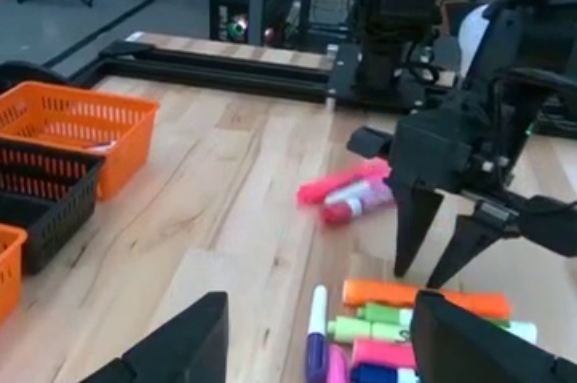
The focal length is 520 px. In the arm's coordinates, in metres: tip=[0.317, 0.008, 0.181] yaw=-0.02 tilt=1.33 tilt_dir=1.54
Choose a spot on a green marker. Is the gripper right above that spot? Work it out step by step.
Green marker: at (346, 327)
Spot straight below the gripper: below the image
Error right in the image ≈ 0.041 m
Error up in the image ≈ 0.173 m
Image right, in the arm's axes = (cos(yaw), sin(yaw)) = (cos(-0.02), sin(-0.02)) = (1.000, -0.020)
Image up, in the arm's axes = (-sin(yaw), cos(yaw)) = (0.020, 1.000)
Move = error right · image right + error up · image up = 0.041 · (1.000, -0.020) + 0.173 · (0.020, 1.000) = (0.044, 0.172) m
Target = tip + move = (0.317, 0.008) + (0.044, 0.172) = (0.361, 0.180) m
Distance to move = √(0.044² + 0.172²) = 0.178 m
Lined up (within 0.02 m)? 0.178 ≥ 0.02, so no
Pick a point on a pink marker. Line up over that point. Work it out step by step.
Pink marker: at (314, 190)
Spot straight below the gripper: below the image
Error right in the image ≈ 0.030 m
Error up in the image ≈ 0.352 m
Image right, in the arm's axes = (cos(yaw), sin(yaw)) = (cos(-0.02), sin(-0.02)) = (1.000, -0.020)
Image up, in the arm's axes = (-sin(yaw), cos(yaw)) = (0.020, 1.000)
Move = error right · image right + error up · image up = 0.030 · (1.000, -0.020) + 0.352 · (0.020, 1.000) = (0.037, 0.351) m
Target = tip + move = (0.317, 0.008) + (0.037, 0.351) = (0.354, 0.359) m
Distance to move = √(0.037² + 0.351²) = 0.353 m
Already lined up (within 0.02 m)? 0.353 ≥ 0.02, so no
